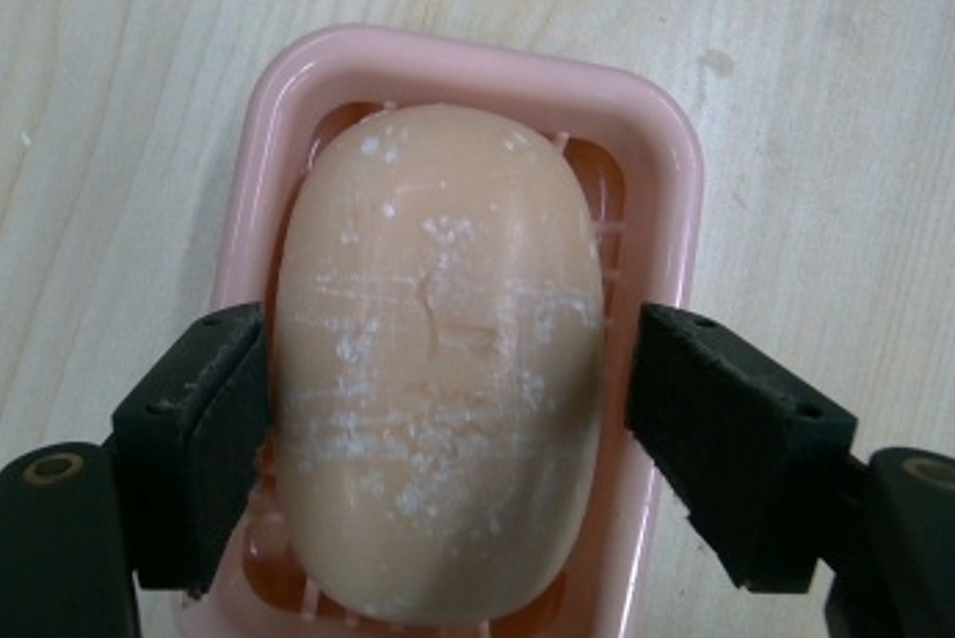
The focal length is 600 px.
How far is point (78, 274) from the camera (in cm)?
13.8
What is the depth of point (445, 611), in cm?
8.4
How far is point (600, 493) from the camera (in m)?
0.11
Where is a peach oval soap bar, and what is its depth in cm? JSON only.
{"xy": [440, 360], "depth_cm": 8.2}
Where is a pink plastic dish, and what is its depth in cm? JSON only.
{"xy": [669, 183], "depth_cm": 11.4}
